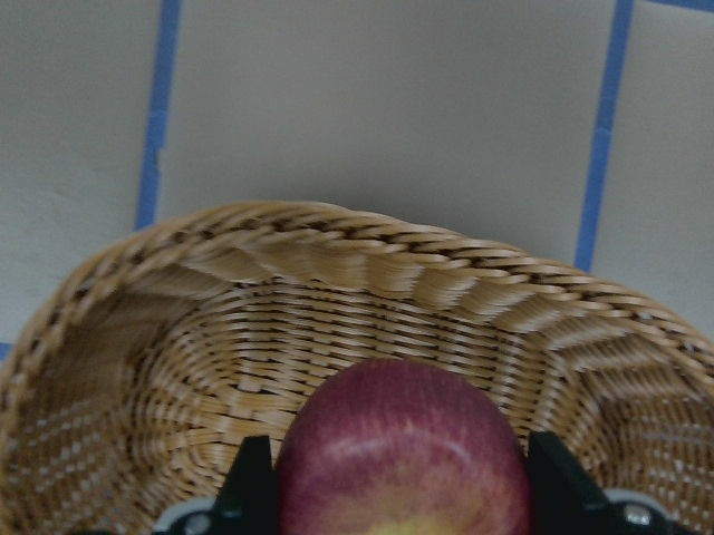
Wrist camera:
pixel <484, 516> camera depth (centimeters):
12
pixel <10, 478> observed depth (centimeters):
21
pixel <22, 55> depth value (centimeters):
27
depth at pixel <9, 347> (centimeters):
28
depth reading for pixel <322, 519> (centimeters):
12
